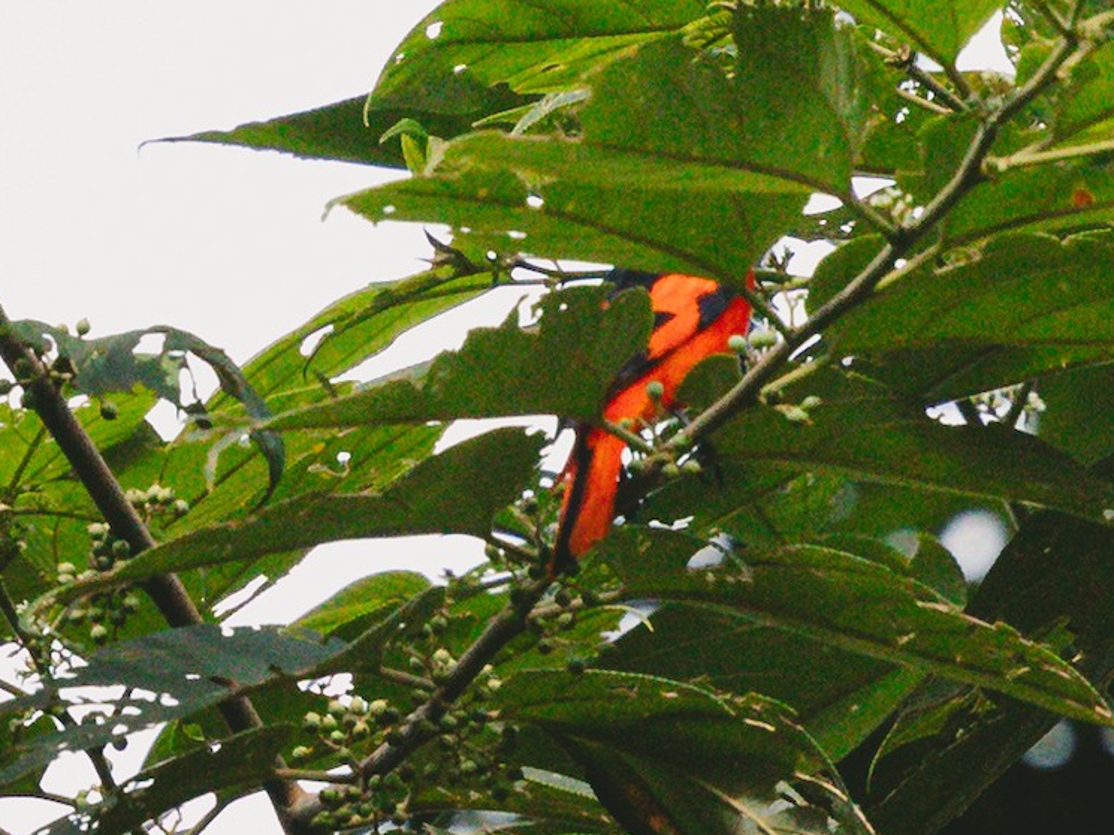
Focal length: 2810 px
Let me know the depth of the bird at (645,392). I need it in m. Just the number.
1.149

